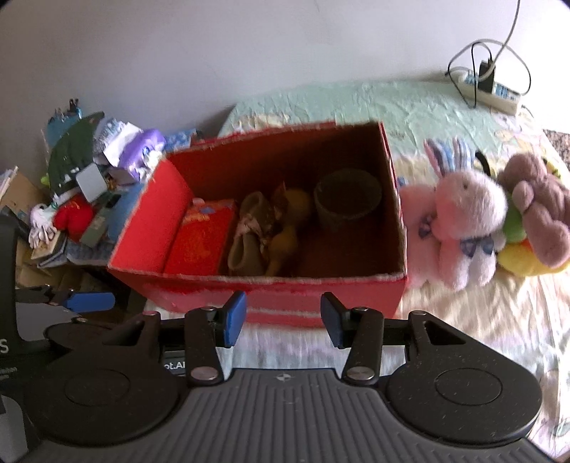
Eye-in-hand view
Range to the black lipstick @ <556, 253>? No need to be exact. no black lipstick visible
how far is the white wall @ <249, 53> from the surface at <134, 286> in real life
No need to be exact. 596 mm
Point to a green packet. no green packet in this image
